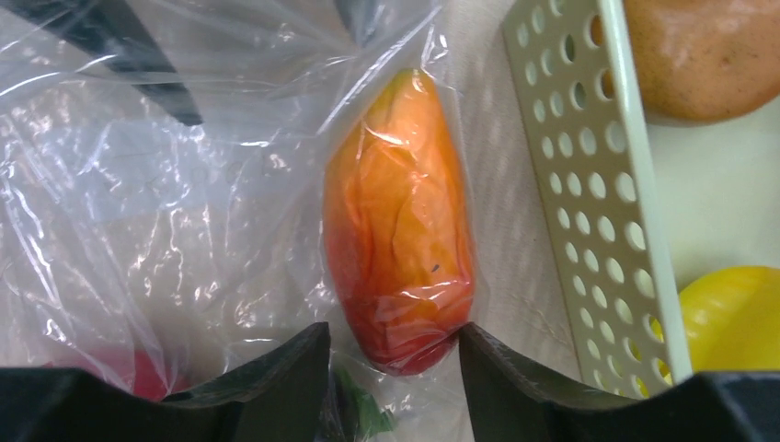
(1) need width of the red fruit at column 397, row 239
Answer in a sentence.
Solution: The red fruit at column 397, row 239 has a width of 4.9 cm.
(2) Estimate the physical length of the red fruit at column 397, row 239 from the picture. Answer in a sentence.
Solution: Physically, the red fruit at column 397, row 239 is about 9.5 cm in length.
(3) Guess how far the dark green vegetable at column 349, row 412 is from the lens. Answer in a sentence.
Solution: Judging by eye, the dark green vegetable at column 349, row 412 is 18.4 cm from the camera.
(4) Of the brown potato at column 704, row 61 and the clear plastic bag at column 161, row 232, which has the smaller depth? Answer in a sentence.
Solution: Of the brown potato at column 704, row 61 and the clear plastic bag at column 161, row 232, the camera is closer to the brown potato.
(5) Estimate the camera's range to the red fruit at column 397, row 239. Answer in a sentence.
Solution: The red fruit at column 397, row 239 lies at roughly 12.6 cm from the camera.
